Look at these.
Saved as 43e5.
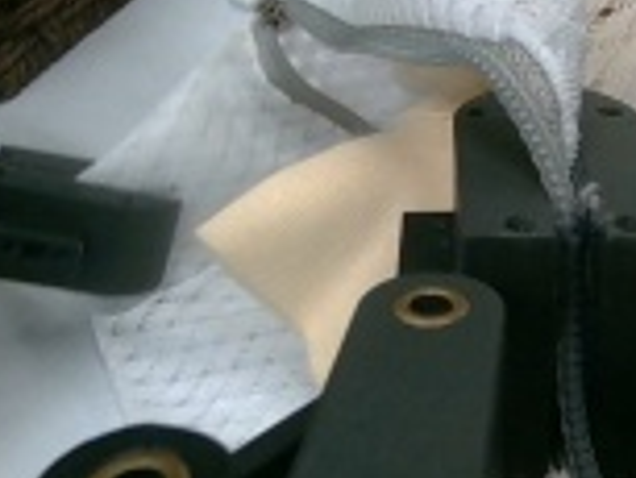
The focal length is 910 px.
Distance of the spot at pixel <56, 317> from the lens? 23.6 cm
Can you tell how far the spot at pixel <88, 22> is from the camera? 32.0 cm
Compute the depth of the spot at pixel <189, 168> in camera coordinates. 21.9 cm
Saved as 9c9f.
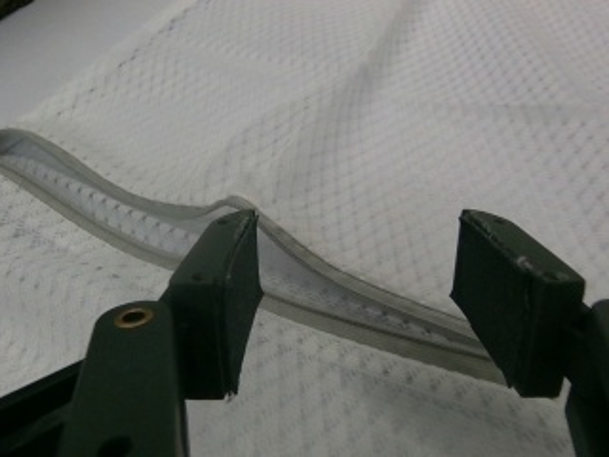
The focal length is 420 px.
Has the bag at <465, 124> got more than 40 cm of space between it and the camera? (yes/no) no
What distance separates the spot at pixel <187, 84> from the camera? 22.1 cm
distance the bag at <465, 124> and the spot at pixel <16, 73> 24.7 cm
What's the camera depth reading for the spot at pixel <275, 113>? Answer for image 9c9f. 18.7 cm
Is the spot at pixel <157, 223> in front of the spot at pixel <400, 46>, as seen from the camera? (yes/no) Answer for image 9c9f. yes
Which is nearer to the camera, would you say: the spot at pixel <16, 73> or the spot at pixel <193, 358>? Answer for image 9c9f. the spot at pixel <193, 358>
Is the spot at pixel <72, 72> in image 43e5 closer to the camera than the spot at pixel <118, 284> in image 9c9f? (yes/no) no
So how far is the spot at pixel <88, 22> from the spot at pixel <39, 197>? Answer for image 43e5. 13.3 cm
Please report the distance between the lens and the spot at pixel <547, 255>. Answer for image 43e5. 8.0 cm
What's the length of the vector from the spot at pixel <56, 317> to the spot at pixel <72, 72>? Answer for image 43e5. 10.7 cm
